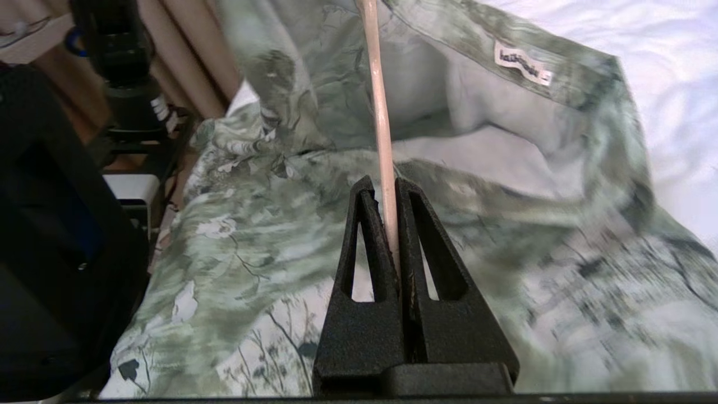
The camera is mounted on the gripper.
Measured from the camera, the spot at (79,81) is 56.7 inches away.
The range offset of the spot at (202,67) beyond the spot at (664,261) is 54.0 inches.
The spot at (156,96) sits 24.6 inches from the camera.
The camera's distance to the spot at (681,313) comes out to 7.3 inches.
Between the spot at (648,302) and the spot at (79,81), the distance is 73.9 inches.
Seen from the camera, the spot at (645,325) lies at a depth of 7.4 inches.
